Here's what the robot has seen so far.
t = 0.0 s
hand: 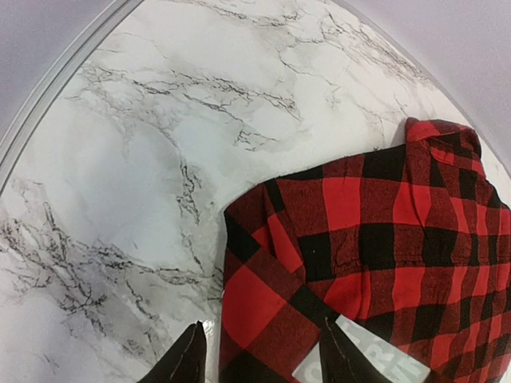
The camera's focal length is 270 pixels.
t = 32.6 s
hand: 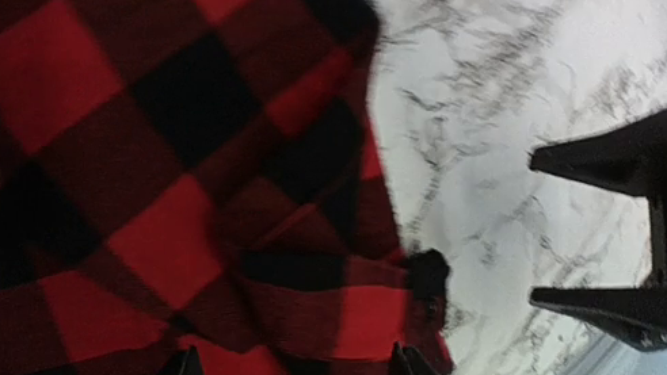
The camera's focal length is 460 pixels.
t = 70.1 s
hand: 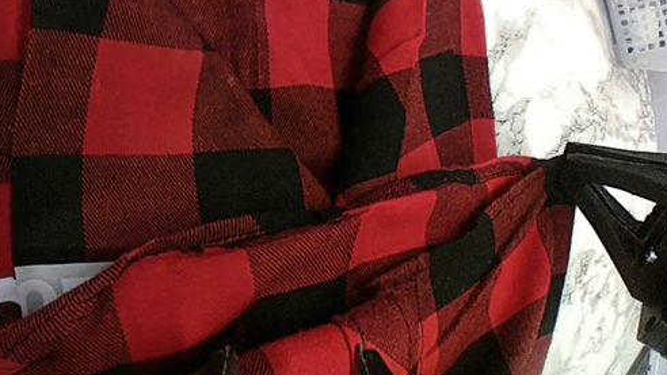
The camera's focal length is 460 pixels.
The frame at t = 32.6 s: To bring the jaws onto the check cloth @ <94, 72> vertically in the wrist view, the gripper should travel 2 inches up.
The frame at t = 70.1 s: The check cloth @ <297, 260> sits 2 inches from the gripper's fingertips.
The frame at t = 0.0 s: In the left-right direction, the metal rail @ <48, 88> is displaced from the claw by 7 inches to the left.
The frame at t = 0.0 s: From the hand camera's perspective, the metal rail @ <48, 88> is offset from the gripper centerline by 4 inches up.
